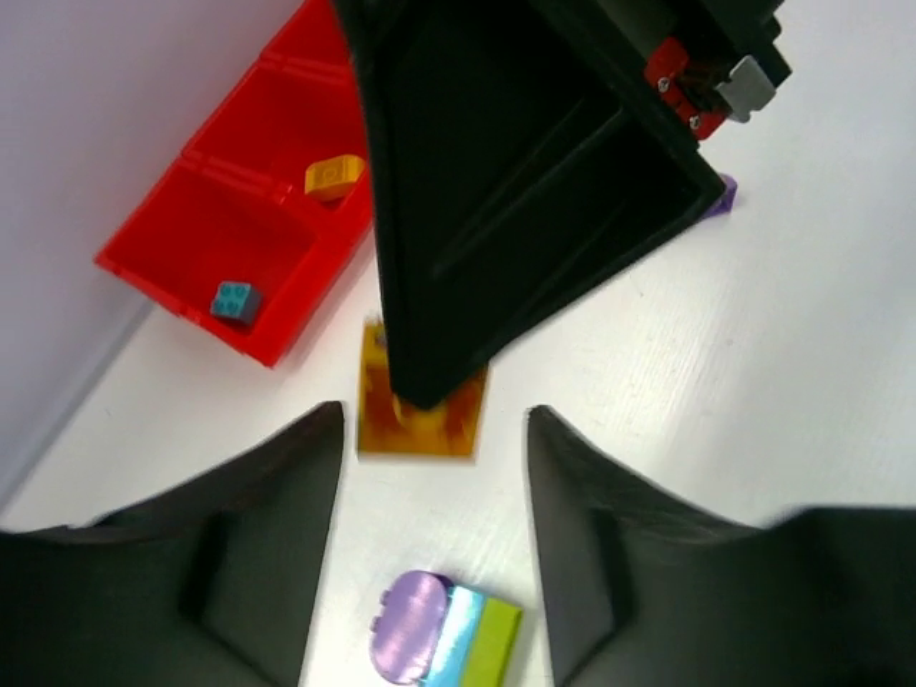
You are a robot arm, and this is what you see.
the purple lego at (408, 626) offset from gripper (L/R): Left 2.0 centimeters.
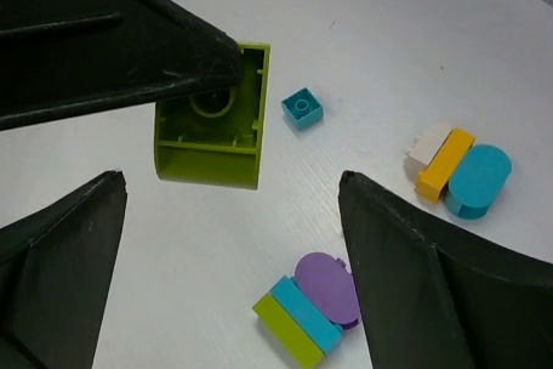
the tiny teal brick at (302, 109) offset from gripper (L/R): Right 7.3 centimeters.
